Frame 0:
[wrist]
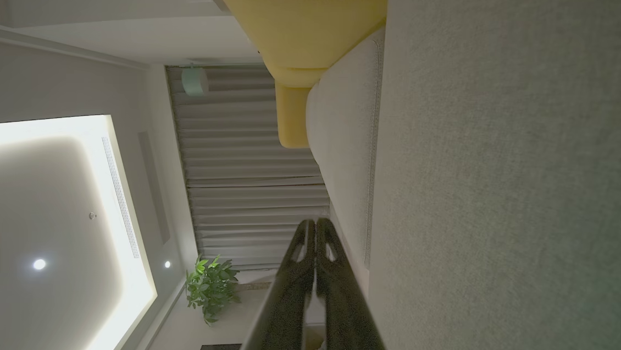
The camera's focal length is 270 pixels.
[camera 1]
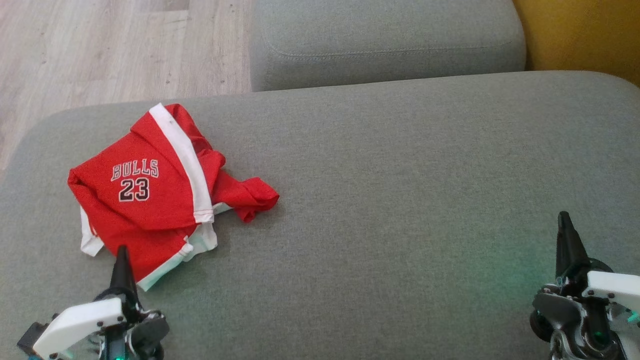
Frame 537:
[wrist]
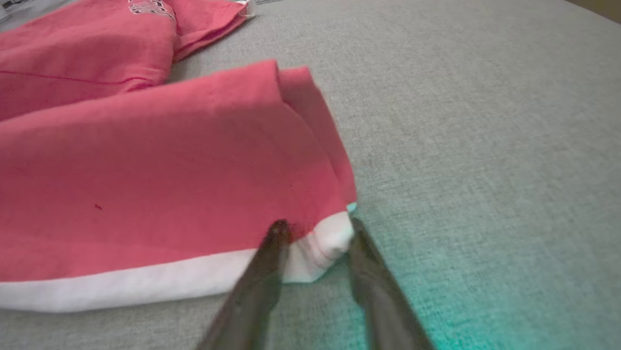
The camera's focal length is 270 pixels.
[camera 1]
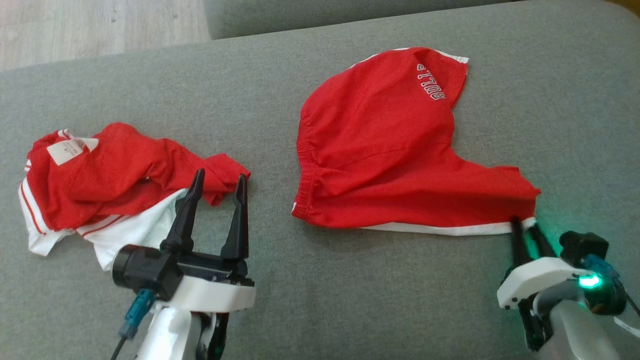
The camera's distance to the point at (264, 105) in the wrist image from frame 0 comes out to 3.6 metres.
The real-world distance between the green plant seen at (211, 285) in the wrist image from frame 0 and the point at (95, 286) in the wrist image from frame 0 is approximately 1.2 metres.
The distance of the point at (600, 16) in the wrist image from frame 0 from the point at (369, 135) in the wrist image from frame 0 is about 0.5 metres.
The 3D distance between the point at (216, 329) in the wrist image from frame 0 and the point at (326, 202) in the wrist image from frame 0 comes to 2.1 metres.
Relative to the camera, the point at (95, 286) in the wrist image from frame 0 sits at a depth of 2.4 metres.
